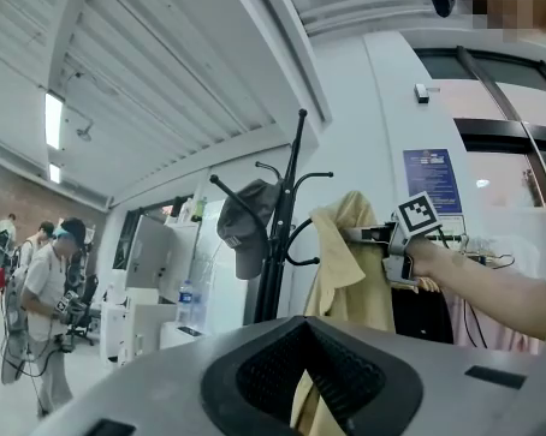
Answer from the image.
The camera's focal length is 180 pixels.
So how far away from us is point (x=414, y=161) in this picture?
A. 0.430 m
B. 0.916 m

B

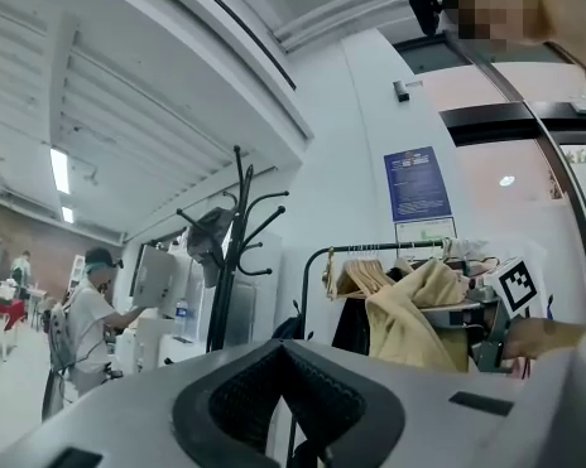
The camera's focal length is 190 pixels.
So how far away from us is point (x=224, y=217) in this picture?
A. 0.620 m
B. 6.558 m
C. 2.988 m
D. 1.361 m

A

